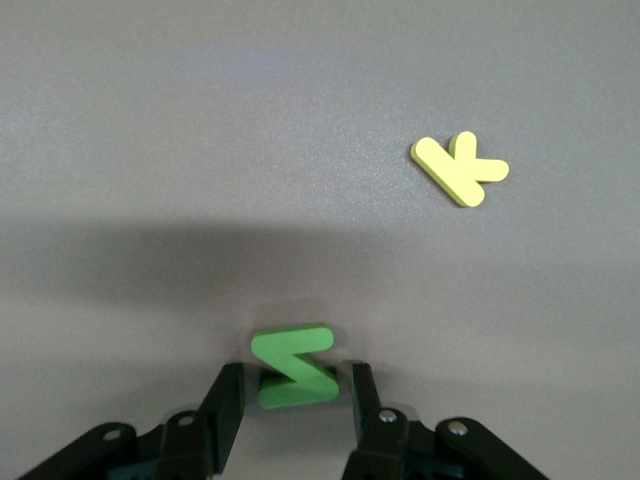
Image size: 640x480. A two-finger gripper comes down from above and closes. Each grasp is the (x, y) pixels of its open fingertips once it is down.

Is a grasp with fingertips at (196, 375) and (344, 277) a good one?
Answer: No

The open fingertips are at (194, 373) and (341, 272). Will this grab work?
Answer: No

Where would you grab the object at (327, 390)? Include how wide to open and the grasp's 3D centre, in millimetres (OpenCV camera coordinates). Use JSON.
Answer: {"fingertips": [[227, 372], [361, 352]], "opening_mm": 53, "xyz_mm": [-11, 48, 153]}

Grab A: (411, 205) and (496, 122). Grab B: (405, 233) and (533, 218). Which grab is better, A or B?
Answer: A

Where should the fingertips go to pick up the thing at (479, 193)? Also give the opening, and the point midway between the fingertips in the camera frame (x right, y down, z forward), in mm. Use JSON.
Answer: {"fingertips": [[415, 203], [491, 122]], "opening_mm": 43, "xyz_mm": [51, -31, 150]}

